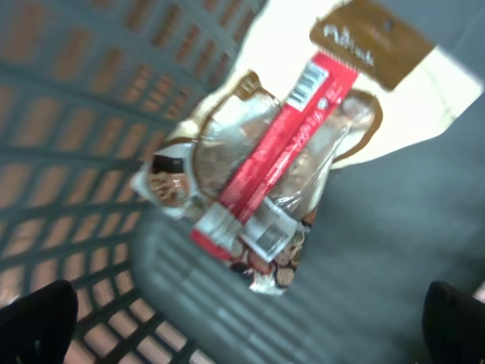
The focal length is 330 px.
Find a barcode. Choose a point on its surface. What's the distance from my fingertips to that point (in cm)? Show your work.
Where the fingertips would meet: pixel (242, 299), depth: about 9.5 cm
Barcode: pixel (315, 75), depth: about 22.9 cm
Ahead = object depth - fingertip depth = 22.9 - 9.5 = 13.4 cm
Right of the fingertips: about 5.0 cm
Down from the fingertips: about -10.9 cm
Total distance = sqrt(ahead^2 + right^2 + down^2) = sqrt(13.4^2 + 5.0^2 + (-10.9)^2) = 18.0 cm
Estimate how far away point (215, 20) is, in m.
0.217
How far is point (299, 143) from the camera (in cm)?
22.7
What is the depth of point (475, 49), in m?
0.226
